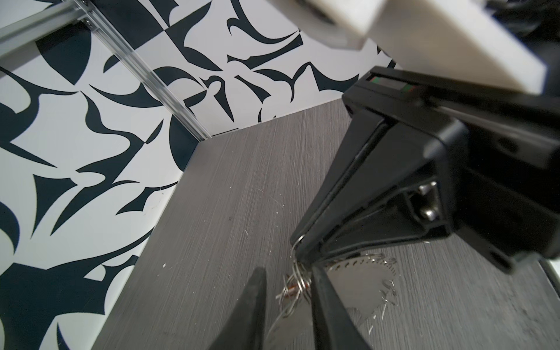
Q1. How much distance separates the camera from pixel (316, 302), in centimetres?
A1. About 8.3 centimetres

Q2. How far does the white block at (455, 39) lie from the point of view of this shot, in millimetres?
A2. About 56 millimetres

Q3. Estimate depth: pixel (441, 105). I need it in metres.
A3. About 0.082 metres

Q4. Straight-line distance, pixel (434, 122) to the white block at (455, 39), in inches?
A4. About 1.1 inches

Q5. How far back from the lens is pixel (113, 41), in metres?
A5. About 0.538 metres

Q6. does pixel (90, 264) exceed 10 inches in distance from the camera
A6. Yes

